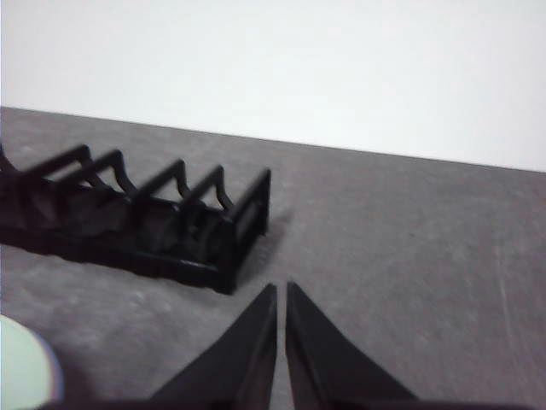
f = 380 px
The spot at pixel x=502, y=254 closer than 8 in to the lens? no
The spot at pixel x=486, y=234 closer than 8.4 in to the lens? no
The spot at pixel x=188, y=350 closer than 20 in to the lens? yes
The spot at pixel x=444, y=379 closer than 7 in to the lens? no
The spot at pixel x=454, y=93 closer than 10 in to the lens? no
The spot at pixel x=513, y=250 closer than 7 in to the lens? no
